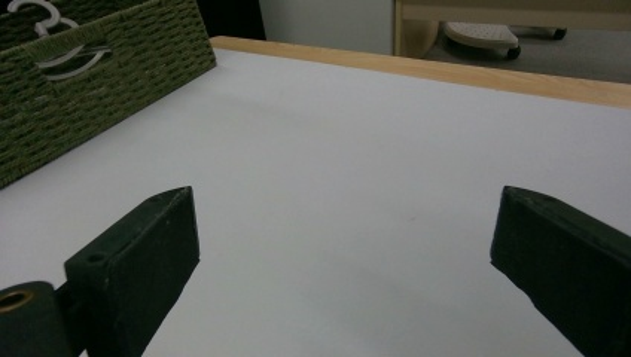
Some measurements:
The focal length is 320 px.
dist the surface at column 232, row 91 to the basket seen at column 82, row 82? About 18.1 cm, straight-line.
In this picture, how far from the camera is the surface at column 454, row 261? I'd estimate 22.3 cm.
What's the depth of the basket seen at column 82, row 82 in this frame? I'd say 39.3 cm.
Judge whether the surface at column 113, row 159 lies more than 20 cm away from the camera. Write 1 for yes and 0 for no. 1
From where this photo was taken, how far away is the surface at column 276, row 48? Roughly 60.1 cm from the viewpoint.
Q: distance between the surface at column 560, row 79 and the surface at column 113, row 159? Somewhere around 55.2 cm.
